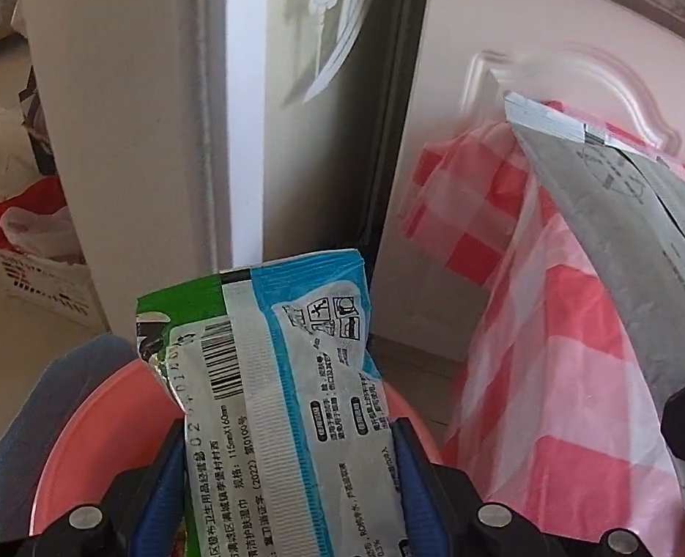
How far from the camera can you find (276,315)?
12.5 cm

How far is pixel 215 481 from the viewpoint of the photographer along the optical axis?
0.310 feet

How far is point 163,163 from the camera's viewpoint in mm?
286

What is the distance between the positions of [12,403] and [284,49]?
82.6 cm

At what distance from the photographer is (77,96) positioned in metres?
0.306

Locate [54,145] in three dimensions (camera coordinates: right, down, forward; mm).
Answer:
(-279, -139, 367)

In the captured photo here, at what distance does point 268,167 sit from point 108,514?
0.386 m

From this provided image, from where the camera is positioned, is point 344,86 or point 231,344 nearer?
point 231,344

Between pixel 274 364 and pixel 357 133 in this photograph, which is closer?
pixel 274 364

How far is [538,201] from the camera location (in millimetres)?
325

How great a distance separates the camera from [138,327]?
0.128 metres

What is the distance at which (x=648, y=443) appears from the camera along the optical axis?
16.3 centimetres

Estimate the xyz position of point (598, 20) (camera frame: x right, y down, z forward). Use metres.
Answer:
(0.284, -0.282, 0.372)

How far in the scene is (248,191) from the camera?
0.300 metres

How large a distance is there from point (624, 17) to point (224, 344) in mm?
518

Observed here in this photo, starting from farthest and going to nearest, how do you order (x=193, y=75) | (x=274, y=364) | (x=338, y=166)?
(x=338, y=166) → (x=193, y=75) → (x=274, y=364)

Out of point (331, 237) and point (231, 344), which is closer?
point (231, 344)

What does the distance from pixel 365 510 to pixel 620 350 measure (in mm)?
175

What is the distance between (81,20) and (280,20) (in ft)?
0.529

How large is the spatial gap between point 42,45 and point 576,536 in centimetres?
48.3

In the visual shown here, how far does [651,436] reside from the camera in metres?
0.166

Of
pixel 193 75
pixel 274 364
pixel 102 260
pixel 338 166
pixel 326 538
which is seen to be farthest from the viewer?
pixel 338 166

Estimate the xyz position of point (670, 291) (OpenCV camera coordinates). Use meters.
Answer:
(0.076, 0.001, 0.084)
